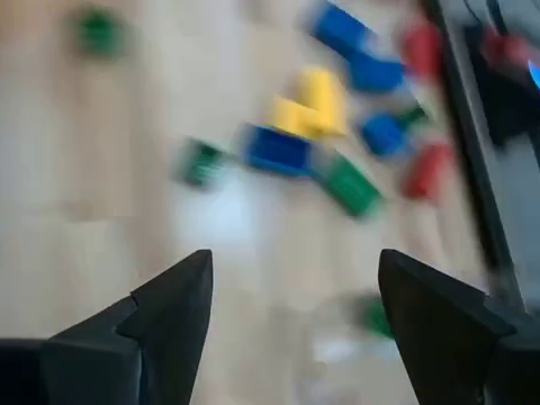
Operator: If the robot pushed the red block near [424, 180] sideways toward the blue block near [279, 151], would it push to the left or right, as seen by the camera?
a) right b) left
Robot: b)
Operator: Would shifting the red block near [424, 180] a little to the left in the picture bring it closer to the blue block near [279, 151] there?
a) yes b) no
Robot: a)
